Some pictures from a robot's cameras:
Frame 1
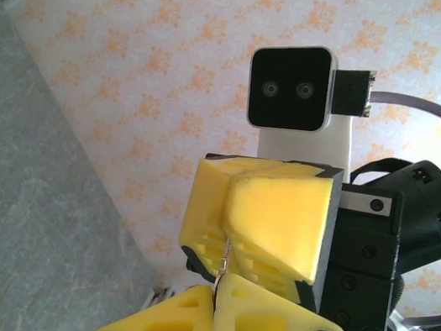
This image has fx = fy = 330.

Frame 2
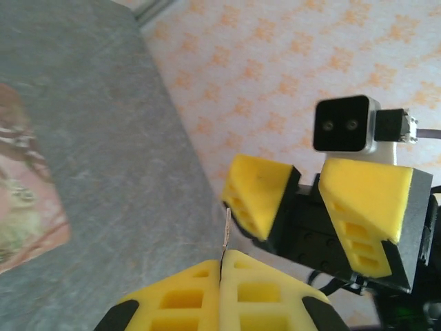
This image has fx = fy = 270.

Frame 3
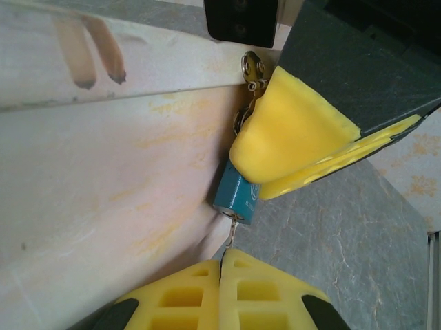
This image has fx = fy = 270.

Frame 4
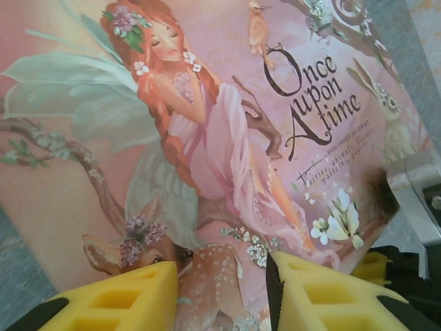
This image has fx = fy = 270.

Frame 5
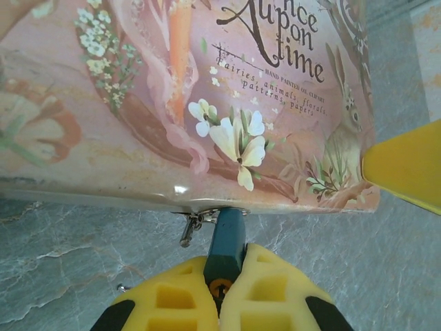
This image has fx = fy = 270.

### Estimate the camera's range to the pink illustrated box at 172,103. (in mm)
~83 mm

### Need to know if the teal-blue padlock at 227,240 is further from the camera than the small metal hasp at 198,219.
nope

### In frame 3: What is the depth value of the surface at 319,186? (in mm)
~439 mm

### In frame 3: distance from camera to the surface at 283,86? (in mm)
~87 mm

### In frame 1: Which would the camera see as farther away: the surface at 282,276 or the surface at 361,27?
the surface at 361,27

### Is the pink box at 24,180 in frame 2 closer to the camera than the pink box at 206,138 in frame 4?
nope

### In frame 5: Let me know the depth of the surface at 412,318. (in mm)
~388 mm

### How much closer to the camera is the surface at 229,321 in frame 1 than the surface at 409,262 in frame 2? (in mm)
52 mm

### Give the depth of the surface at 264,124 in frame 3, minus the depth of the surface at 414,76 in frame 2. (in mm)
-457 mm

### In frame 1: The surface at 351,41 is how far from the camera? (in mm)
~601 mm

